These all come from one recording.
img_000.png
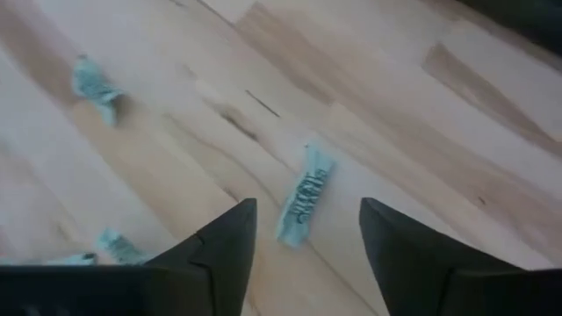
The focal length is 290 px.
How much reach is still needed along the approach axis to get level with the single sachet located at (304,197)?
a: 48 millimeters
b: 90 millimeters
a
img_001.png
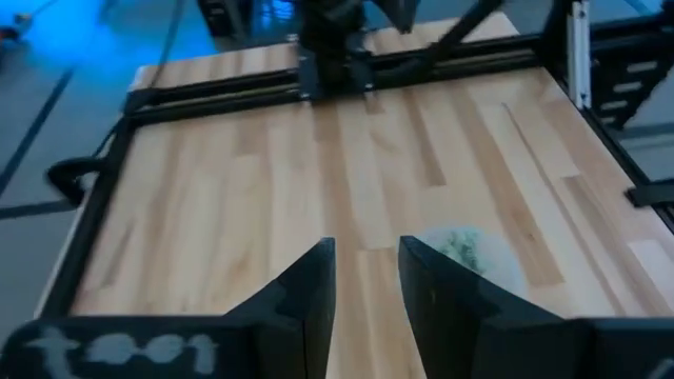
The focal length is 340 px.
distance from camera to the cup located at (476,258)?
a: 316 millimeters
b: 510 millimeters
a
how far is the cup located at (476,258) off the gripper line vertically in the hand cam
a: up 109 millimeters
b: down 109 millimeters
b
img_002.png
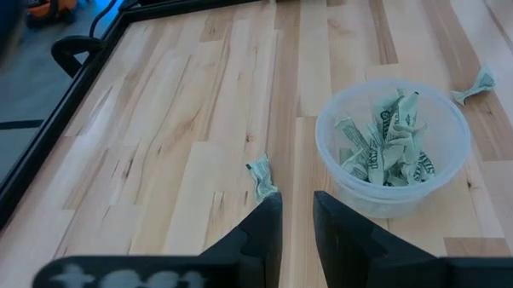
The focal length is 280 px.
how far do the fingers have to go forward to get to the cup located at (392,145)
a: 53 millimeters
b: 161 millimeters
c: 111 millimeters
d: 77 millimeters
c
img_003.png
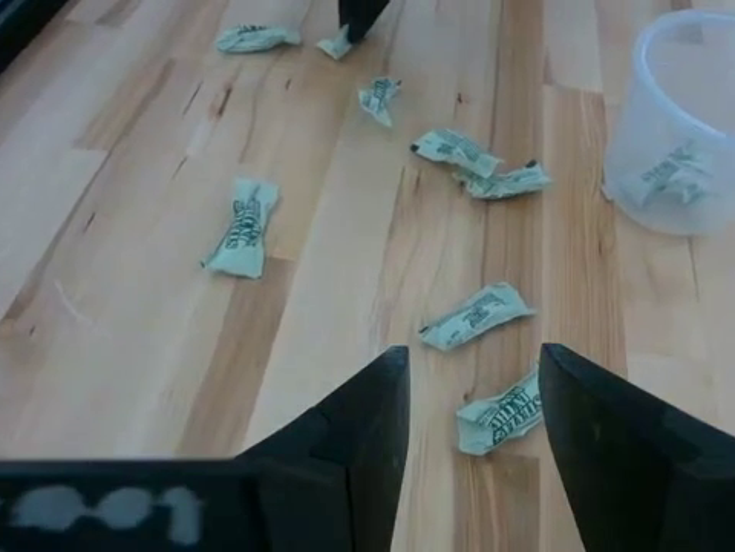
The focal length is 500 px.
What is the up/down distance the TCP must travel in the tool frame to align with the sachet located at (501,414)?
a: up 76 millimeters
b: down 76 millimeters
b
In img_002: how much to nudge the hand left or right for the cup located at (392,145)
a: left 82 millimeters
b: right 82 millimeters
b
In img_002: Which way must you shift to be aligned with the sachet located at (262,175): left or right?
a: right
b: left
b
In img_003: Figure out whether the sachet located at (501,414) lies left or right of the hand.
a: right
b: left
a
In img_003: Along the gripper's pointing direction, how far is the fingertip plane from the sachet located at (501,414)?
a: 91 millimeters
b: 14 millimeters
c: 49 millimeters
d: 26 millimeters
a
